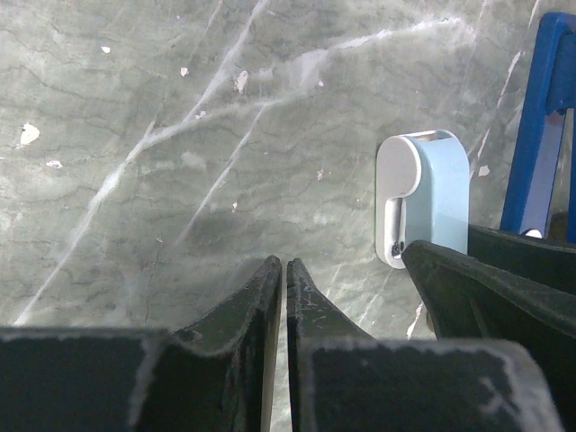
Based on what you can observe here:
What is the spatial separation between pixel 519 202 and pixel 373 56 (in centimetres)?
12.9

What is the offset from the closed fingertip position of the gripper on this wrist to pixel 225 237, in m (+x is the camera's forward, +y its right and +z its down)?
(0.001, -0.022, -0.010)

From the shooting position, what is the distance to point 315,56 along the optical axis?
0.15 metres

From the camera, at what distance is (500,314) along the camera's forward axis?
116 mm

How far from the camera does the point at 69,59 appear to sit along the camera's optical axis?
113 millimetres

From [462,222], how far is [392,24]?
0.09 metres

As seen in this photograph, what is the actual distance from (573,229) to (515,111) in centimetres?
7.0

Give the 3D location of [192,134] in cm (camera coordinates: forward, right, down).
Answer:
(13.4, -3.3, -2.8)

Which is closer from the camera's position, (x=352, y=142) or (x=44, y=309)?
(x=44, y=309)

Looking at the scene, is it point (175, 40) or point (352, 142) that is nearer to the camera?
point (175, 40)

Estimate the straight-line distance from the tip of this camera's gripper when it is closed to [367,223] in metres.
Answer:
0.05

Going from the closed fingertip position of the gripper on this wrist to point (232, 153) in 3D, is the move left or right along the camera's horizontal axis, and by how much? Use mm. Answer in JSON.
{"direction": "left", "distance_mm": 18}

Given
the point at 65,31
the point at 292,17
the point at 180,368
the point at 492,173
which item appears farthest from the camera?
the point at 492,173

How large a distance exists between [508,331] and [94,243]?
0.13 m

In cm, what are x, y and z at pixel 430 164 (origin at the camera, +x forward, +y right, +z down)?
(14.9, 5.6, -2.0)

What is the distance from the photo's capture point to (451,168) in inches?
6.02

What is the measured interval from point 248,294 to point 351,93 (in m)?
0.10

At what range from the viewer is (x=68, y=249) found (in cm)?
12.6

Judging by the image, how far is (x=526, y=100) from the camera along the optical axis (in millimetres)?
208

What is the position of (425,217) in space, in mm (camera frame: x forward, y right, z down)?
(155, 56, 1)

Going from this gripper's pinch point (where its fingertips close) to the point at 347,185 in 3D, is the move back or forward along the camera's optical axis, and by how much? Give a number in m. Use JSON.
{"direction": "forward", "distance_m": 0.020}

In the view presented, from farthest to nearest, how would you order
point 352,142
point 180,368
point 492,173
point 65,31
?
1. point 492,173
2. point 352,142
3. point 65,31
4. point 180,368

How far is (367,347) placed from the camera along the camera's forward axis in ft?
0.11

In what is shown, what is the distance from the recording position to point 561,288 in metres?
0.14

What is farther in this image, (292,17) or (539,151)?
(539,151)

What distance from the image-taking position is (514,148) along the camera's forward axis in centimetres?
21.6

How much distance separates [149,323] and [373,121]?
4.78 inches
